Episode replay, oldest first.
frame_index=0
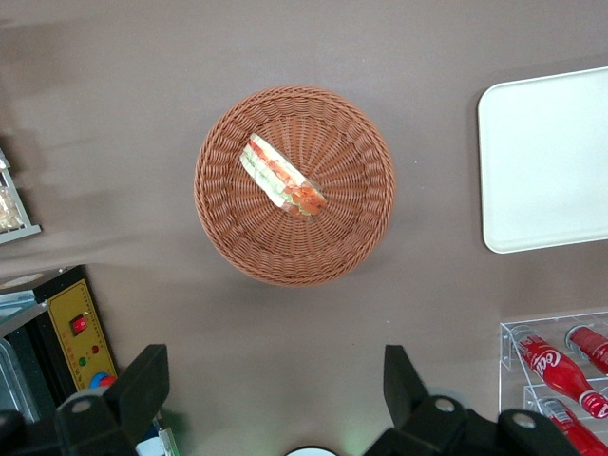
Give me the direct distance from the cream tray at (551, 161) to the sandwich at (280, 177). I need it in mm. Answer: 430 mm.
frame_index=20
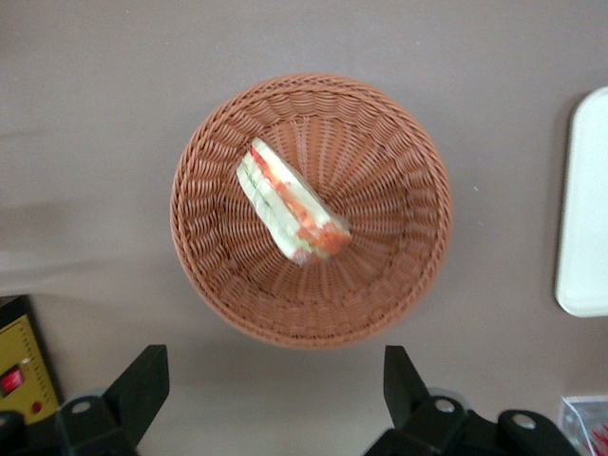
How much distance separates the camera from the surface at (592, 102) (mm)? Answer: 391 mm.
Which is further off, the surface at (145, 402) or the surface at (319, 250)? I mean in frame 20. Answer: The surface at (319, 250).
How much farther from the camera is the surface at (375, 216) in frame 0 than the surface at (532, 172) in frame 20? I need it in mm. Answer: 137 mm.
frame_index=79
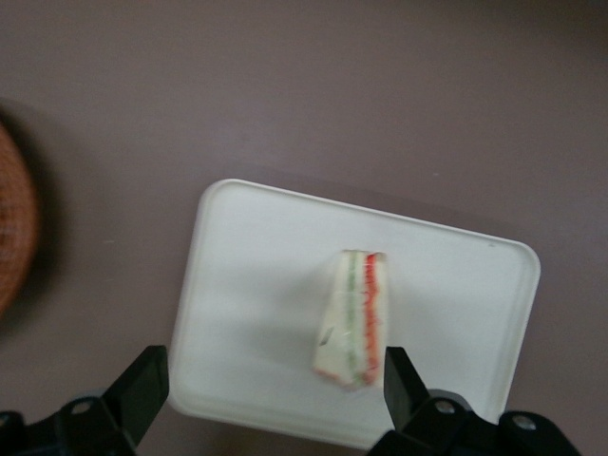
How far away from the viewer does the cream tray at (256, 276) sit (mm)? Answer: 405 mm.
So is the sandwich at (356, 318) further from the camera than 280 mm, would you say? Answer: Yes.
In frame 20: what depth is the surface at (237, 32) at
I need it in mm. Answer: 386 mm.
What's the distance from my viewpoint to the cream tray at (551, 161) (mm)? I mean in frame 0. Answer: 573 mm.
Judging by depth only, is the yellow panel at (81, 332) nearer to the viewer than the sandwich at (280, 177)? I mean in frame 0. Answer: No.
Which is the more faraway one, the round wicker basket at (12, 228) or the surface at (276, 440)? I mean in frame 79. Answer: The surface at (276, 440).
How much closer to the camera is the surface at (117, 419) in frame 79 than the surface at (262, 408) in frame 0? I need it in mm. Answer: 573 mm.
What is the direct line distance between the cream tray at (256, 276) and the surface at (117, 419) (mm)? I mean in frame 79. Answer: 294 mm.
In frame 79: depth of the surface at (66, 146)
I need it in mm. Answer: 394 mm.
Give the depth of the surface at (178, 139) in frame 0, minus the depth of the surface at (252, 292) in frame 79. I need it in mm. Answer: 169 mm.
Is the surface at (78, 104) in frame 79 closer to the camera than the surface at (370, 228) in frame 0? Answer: Yes.
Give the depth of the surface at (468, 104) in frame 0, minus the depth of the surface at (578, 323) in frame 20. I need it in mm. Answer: 94 mm.
